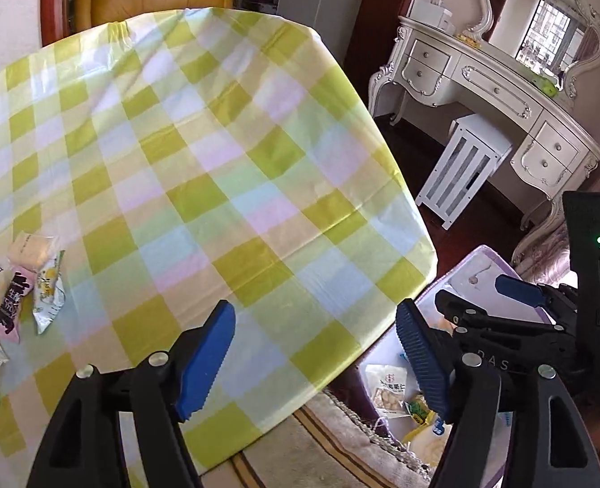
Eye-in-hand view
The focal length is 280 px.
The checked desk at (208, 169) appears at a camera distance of 0.312 meters.
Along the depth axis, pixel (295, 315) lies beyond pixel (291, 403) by 0.044 meters.
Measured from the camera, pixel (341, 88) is 0.286 meters away.
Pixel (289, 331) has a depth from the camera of 0.224 meters.
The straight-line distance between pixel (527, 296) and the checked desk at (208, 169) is 0.360 meters.
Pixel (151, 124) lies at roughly 0.328 meters from the camera.
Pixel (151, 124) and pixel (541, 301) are 0.495 meters apart.
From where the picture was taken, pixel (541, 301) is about 0.157 meters away.
